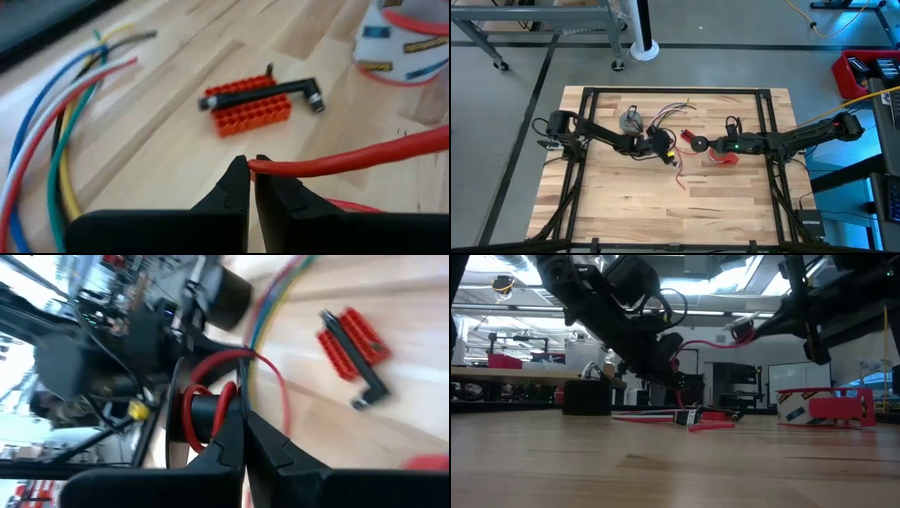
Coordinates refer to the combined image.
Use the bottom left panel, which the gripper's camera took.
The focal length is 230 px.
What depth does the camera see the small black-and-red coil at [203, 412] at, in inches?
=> approx. 4.6 inches
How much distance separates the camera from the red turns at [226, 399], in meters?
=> approx. 0.115 meters
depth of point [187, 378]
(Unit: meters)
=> approx. 0.136 meters
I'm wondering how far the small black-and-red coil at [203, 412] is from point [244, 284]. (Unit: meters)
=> approx. 0.355 meters
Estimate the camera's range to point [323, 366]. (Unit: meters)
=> approx. 0.256 meters
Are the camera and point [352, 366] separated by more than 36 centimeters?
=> no
